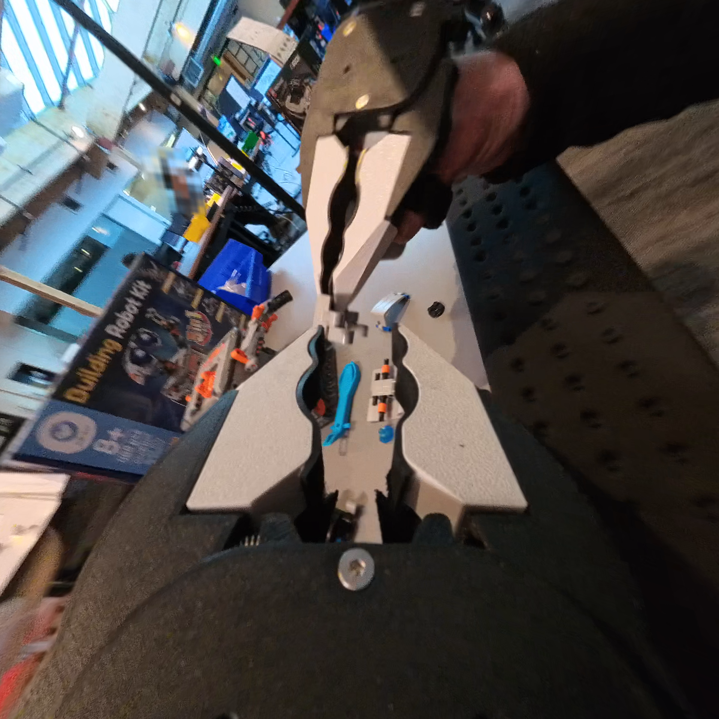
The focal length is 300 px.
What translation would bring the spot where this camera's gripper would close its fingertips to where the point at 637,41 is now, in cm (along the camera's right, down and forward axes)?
(15.2, -15.9, 1.4)

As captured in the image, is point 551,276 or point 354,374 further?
point 354,374

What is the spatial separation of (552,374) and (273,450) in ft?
0.564

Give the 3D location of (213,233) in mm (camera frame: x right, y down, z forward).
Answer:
(-1238, -1073, 2561)

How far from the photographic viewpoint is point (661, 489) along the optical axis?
129mm

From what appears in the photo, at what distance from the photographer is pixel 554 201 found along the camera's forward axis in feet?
0.747

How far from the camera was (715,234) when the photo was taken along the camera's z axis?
80.2 centimetres

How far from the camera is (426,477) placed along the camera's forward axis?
0.067 metres

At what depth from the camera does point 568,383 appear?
0.171 meters

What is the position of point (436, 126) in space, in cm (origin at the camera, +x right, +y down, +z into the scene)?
(3.6, -11.0, 14.2)

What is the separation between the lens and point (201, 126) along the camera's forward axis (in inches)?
48.55

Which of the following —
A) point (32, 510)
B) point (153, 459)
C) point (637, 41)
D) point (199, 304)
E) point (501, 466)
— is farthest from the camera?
point (199, 304)

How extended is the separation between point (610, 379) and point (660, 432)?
0.031 m

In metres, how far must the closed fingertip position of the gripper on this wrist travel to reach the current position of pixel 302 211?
1.589

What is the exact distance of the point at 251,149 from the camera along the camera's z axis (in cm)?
335.1

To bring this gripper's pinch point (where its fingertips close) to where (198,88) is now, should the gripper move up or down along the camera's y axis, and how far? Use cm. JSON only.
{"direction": "up", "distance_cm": 445.1}

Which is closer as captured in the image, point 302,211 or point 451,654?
point 451,654

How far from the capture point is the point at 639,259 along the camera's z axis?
90.6 centimetres

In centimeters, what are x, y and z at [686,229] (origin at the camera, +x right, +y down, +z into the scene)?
(92.1, -36.6, 85.0)

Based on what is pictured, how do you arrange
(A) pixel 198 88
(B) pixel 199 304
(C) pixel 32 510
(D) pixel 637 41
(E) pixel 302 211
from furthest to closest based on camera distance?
(A) pixel 198 88 → (E) pixel 302 211 → (B) pixel 199 304 → (C) pixel 32 510 → (D) pixel 637 41

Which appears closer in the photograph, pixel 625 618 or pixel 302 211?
pixel 625 618

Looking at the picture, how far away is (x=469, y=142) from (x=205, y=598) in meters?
0.221

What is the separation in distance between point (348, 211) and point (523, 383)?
6.09 inches

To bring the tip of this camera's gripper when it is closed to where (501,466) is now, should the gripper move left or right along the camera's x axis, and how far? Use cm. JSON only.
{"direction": "right", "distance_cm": 3.3}

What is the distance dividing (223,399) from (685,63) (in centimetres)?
29.3

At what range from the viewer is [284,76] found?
1.386 metres

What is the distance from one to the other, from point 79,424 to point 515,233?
48.0 centimetres
